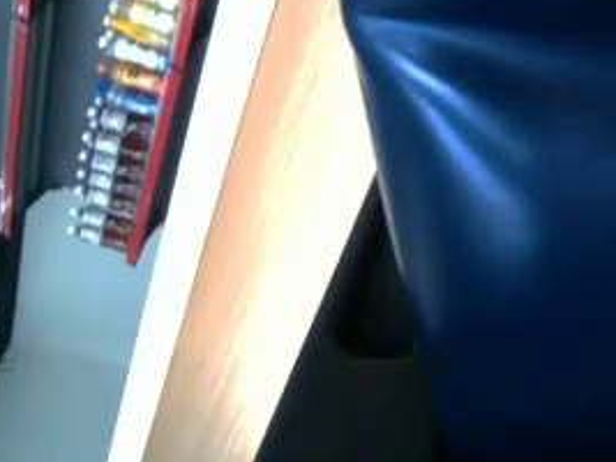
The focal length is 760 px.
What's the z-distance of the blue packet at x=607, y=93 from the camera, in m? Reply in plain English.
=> The depth of the blue packet at x=607, y=93 is 0.045 m.
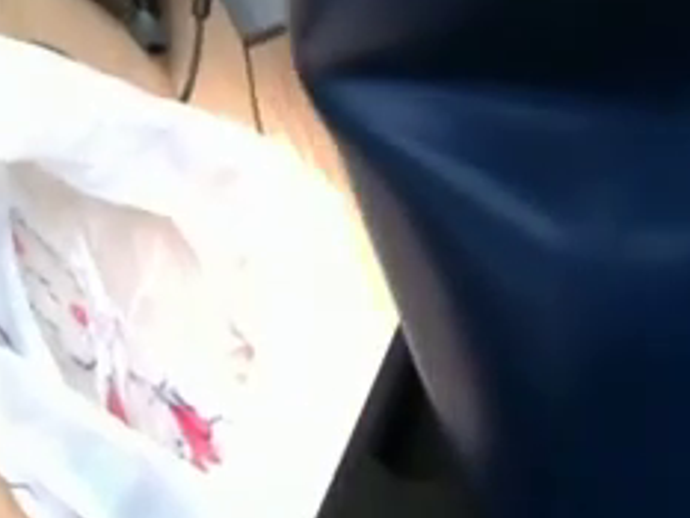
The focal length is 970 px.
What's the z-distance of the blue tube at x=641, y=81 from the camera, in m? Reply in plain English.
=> The depth of the blue tube at x=641, y=81 is 0.047 m.
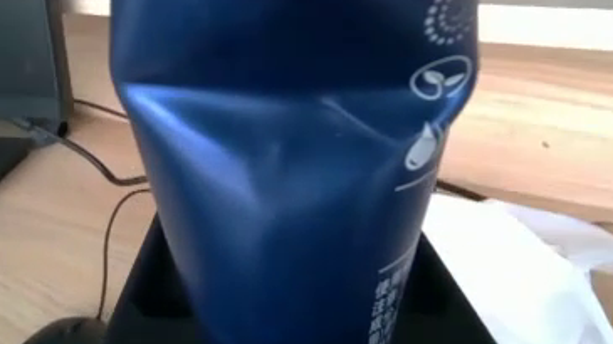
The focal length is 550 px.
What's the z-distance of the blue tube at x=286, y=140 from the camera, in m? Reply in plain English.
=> The depth of the blue tube at x=286, y=140 is 0.050 m.
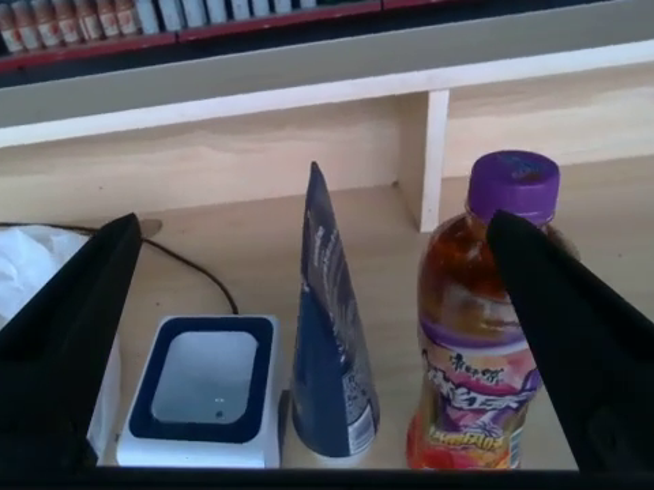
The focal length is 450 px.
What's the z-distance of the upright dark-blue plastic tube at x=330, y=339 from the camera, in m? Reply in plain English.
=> The depth of the upright dark-blue plastic tube at x=330, y=339 is 0.199 m.
